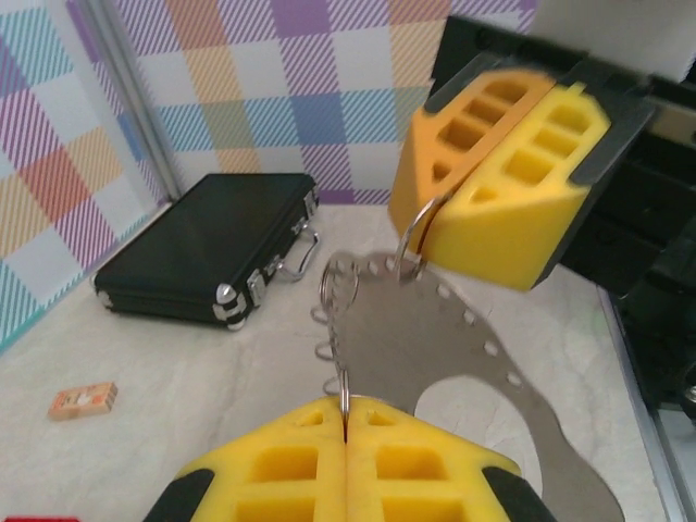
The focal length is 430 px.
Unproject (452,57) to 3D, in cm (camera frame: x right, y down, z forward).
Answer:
(4.1, -7.6, 15.7)

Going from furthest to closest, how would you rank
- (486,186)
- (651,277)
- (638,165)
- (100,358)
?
(100,358), (651,277), (638,165), (486,186)

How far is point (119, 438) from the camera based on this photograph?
0.413 m

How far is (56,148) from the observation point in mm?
648

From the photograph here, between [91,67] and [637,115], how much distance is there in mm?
825

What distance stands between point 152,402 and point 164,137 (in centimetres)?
56.3

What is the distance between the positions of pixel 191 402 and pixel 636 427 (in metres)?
0.407

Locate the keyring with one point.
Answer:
(408, 237)

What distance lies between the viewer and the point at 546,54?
0.139m

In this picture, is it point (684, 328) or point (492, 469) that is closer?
point (492, 469)

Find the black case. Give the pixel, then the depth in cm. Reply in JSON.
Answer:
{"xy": [208, 250], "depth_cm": 54.4}

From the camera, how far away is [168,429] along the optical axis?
0.414 meters

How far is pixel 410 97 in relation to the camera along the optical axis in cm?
67.0

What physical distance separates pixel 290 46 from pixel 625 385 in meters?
0.633

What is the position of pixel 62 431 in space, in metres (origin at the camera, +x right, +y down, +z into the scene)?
(-0.284, 0.172, 0.429)

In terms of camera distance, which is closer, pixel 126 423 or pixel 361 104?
pixel 126 423

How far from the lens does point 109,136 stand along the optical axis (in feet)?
2.444

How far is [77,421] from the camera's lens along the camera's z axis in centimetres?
43.7

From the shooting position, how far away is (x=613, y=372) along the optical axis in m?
0.394
